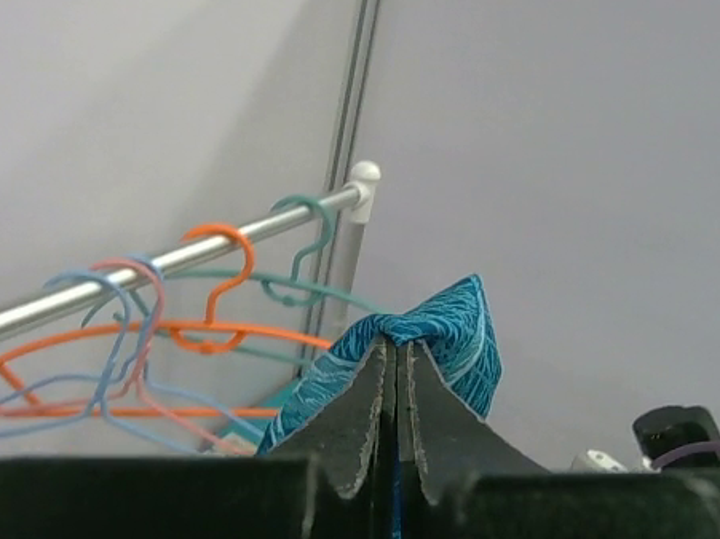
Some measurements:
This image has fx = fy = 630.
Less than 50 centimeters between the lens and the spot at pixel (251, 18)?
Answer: nope
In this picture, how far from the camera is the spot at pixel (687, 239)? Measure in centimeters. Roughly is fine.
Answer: 80 centimeters
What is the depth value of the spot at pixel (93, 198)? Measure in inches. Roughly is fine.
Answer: 27 inches
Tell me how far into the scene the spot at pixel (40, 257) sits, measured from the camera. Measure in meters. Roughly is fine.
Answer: 0.66 meters
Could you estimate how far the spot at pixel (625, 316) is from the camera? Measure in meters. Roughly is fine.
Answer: 0.87 meters
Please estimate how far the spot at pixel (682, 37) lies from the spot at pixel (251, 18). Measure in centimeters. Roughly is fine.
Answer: 53 centimeters
